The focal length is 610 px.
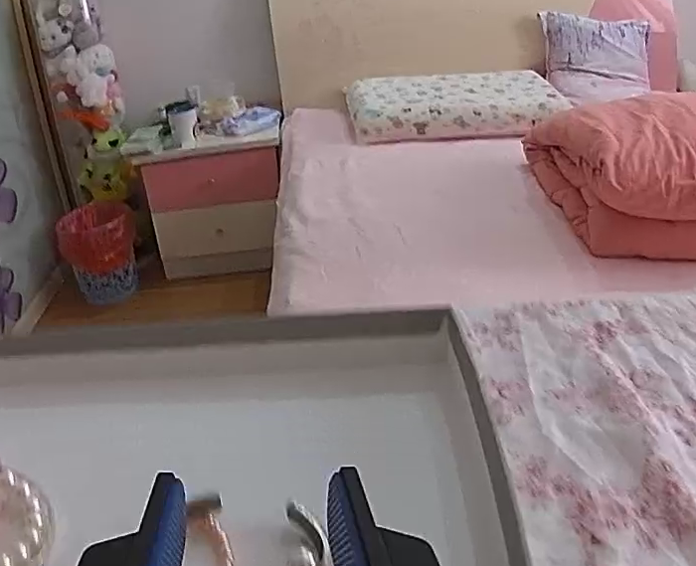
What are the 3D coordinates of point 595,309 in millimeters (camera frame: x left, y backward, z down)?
(-152, -355, 14)

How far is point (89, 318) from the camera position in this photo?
6.030 feet

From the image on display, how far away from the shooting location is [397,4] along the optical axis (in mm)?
1910

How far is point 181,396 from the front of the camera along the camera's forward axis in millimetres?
299

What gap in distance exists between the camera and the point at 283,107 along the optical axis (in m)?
2.028

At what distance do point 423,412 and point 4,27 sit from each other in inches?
82.52

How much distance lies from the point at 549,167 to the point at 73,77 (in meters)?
1.469

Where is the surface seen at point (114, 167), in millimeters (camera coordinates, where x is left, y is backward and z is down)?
(772, -1940, -400)

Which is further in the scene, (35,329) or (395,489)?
(35,329)

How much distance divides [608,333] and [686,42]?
2.323 metres

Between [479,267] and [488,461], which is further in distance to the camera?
[479,267]

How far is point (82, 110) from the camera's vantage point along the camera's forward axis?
1.874 metres

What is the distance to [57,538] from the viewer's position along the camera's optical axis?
218mm

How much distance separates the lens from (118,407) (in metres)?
0.293

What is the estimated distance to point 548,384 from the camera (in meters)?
0.297

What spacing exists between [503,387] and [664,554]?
0.121m

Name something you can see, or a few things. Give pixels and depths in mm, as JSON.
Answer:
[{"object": "shallow white jewelry tray", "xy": [478, 426], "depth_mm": 241}]

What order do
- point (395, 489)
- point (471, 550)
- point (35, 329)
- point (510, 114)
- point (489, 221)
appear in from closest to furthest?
point (471, 550) < point (395, 489) < point (489, 221) < point (510, 114) < point (35, 329)
